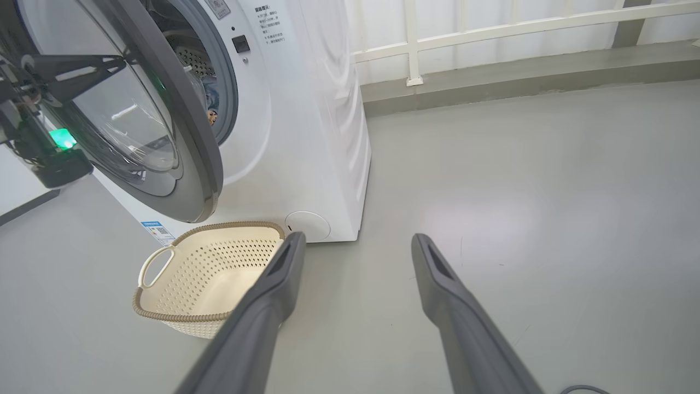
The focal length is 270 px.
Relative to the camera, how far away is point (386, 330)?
477mm

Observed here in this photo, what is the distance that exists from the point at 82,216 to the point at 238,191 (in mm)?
1052

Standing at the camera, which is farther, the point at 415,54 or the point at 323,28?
the point at 415,54

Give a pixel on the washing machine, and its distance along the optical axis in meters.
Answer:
(312,110), 0.435 meters

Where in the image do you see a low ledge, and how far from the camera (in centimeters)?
[494, 79], 112.1 centimeters

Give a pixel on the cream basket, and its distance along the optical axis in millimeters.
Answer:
(218, 268), 664 millimeters

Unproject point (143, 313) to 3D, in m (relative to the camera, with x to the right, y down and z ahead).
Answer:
(-0.373, 0.213, 0.473)

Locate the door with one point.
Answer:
(180, 110)

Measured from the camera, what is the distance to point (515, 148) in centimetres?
82.3

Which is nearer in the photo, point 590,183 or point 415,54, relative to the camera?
point 590,183

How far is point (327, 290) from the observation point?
0.57 m

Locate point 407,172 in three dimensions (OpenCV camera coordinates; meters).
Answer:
(0.182, -0.072, 0.851)

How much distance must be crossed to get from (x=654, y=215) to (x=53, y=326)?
145.2 cm

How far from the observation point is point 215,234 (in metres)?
0.62

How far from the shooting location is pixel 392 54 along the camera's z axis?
1.19 metres

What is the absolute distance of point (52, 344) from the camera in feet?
2.02

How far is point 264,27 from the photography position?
36.6cm

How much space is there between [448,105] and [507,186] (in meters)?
0.60

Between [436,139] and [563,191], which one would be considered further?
[436,139]

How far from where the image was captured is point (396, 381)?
0.41 meters

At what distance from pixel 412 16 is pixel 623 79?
853 mm
